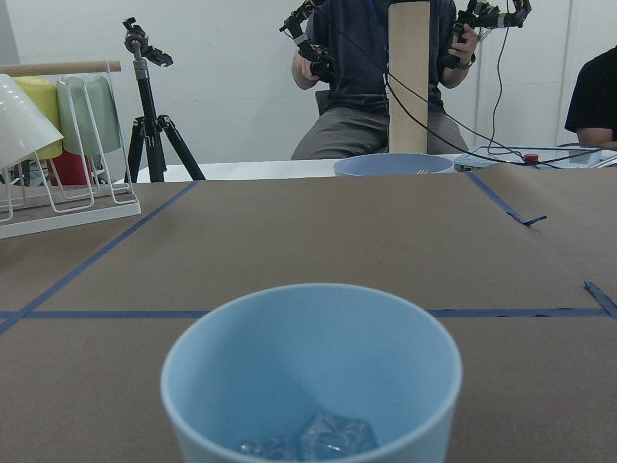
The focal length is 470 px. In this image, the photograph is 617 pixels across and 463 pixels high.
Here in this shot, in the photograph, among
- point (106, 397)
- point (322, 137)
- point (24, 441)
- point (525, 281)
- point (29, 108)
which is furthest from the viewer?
point (322, 137)

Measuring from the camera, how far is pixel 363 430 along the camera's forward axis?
164 millimetres

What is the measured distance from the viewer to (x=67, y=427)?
0.737 feet

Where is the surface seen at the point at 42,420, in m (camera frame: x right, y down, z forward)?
(-0.132, 0.094, 0.230)

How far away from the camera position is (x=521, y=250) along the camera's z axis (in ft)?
1.30

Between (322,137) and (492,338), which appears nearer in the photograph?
(492,338)

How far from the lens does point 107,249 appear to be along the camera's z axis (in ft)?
1.49

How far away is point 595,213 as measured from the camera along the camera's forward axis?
473 millimetres

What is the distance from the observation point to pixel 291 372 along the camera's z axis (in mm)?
167

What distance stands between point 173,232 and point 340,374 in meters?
0.36

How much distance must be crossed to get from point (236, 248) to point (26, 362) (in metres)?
0.20

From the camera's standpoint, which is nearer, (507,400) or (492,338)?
(507,400)

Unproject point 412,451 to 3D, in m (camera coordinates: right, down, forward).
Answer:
(0.025, 0.053, 0.113)

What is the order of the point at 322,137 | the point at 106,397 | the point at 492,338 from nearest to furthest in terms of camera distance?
the point at 106,397 → the point at 492,338 → the point at 322,137

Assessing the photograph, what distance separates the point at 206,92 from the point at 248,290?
7.201ft

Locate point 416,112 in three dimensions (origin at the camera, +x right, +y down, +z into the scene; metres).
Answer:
(0.280, -0.308, 1.205)

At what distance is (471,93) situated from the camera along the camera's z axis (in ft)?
7.69

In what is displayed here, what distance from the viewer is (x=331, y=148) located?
1.42m

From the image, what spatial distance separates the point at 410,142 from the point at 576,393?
3.464 ft

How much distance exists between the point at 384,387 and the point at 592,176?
586 mm

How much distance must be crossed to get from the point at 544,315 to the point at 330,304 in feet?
0.65

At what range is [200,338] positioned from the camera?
14.7 cm

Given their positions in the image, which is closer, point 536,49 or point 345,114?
point 345,114
